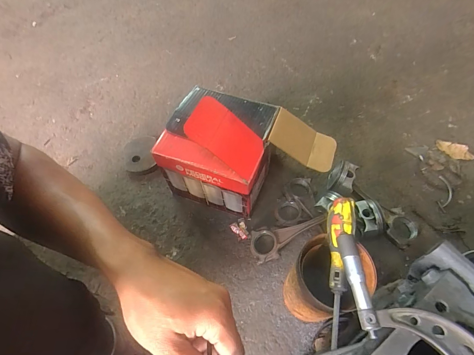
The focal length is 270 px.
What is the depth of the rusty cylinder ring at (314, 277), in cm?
42.7
